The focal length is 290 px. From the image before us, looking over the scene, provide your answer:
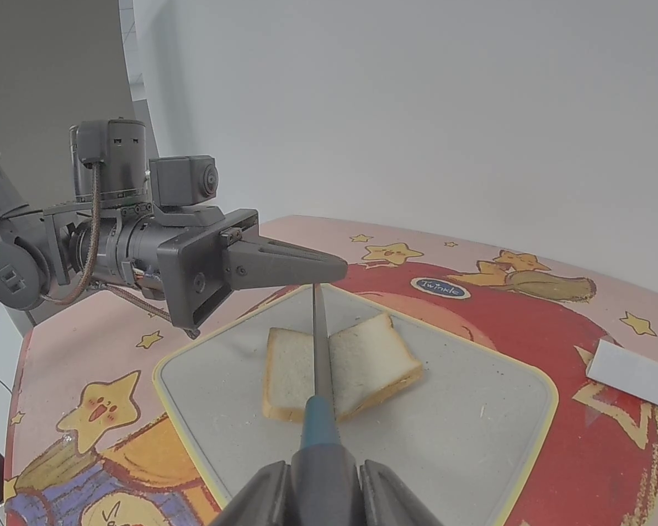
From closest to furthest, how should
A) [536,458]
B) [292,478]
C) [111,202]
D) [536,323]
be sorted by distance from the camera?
[292,478] → [536,458] → [111,202] → [536,323]

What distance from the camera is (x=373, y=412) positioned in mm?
152

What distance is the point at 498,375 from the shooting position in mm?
165

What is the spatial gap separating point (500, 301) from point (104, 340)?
428 mm

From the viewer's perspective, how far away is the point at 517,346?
0.633ft

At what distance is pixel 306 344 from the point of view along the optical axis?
7.53 inches

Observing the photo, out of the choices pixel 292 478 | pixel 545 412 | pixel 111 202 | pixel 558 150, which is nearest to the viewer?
pixel 292 478

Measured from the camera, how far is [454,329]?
0.222m

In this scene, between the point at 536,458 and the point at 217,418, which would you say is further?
the point at 217,418

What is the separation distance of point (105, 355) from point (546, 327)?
0.428m

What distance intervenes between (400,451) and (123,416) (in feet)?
0.646

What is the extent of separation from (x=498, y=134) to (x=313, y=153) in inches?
13.69

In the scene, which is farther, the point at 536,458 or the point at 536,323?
the point at 536,323

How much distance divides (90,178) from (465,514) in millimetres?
292

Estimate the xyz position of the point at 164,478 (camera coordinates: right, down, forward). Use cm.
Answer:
(-9.5, 11.8, 11.9)

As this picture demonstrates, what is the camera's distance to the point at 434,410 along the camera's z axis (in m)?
0.148

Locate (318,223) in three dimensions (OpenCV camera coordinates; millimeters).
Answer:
(-20, -80, 582)

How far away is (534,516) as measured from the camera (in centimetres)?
8.0

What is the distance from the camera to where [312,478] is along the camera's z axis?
0.065 metres

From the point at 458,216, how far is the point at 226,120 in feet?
2.118

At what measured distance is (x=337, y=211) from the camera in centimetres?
59.0

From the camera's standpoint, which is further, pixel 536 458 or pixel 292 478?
pixel 536 458

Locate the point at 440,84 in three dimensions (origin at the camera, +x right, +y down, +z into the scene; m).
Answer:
(0.155, -0.259, 0.374)
